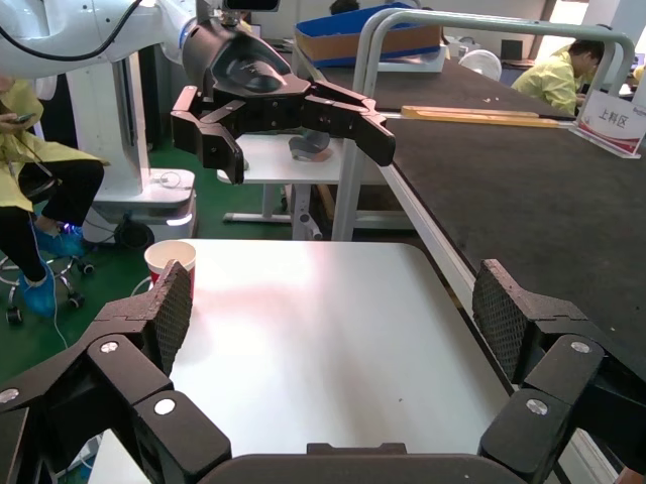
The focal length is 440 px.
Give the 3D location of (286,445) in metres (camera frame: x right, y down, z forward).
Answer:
(-0.048, 0.264, 0.565)

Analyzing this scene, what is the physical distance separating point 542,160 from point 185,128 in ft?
2.778

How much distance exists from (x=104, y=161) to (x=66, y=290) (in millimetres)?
618

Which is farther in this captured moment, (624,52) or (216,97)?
(624,52)

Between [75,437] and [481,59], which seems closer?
[75,437]

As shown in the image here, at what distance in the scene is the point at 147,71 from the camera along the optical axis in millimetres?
3239

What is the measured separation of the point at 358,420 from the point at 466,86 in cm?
134.0

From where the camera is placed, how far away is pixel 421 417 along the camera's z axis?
62.7 centimetres

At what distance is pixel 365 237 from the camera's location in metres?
1.371

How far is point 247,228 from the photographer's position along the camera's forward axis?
8.617 feet

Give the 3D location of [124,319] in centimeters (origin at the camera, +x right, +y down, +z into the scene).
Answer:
(-5.1, 2.0, 11.0)

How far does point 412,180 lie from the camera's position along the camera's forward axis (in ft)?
2.584

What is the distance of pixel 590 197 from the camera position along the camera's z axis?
79.1 cm

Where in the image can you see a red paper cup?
(171, 256)

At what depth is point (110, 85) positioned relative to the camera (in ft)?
6.182

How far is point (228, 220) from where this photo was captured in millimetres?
2664

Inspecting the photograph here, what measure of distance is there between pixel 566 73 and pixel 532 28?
7.848ft

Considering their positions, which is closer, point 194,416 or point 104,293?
point 194,416
